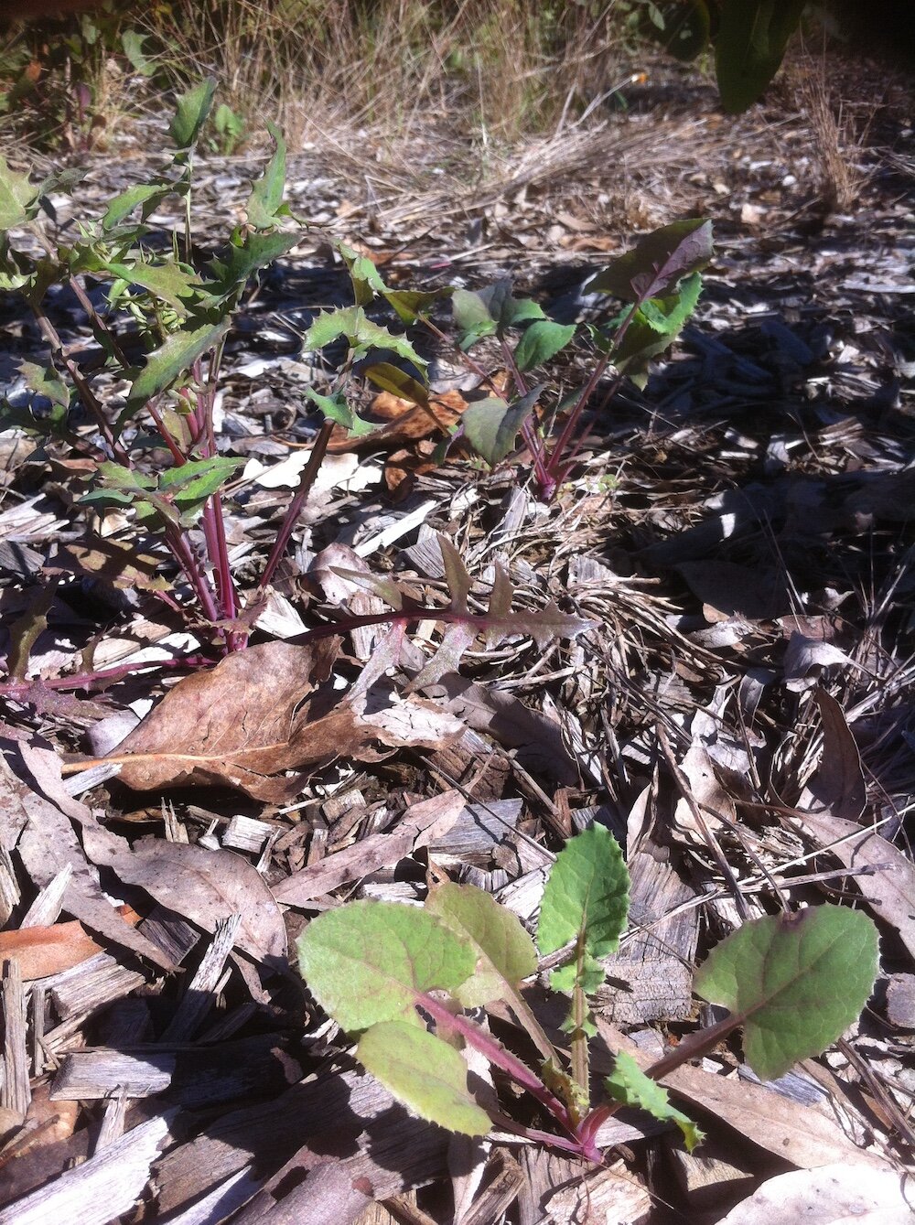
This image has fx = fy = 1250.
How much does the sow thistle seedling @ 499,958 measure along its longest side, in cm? 12 centimetres
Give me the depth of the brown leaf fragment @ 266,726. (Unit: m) 0.35 metres
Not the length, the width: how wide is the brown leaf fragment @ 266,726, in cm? 4 centimetres
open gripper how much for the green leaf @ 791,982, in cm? 3 centimetres
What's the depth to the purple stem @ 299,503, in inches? 15 inches
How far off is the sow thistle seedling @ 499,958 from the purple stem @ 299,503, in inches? 6 inches
